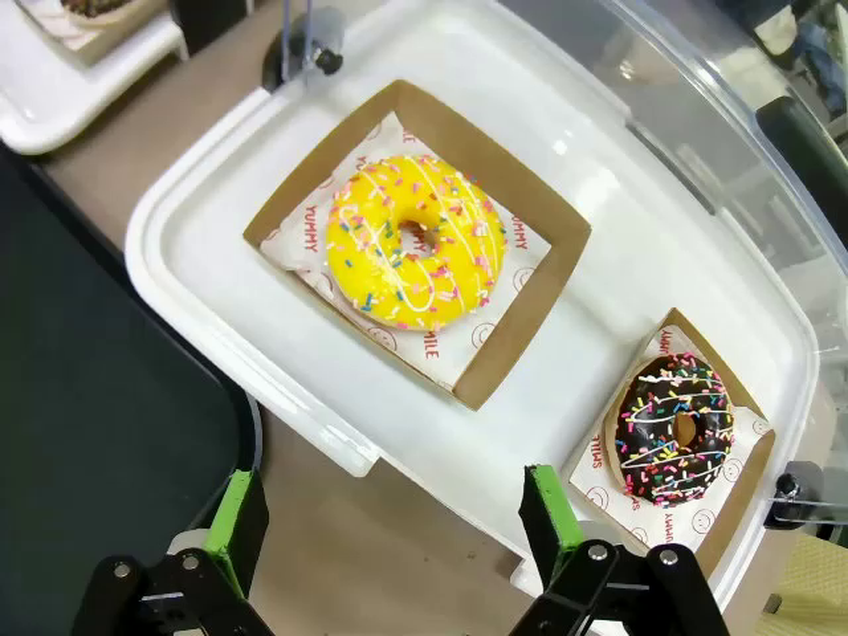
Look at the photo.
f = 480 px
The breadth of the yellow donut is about 9 cm.
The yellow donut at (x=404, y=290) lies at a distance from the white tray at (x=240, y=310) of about 9 cm.
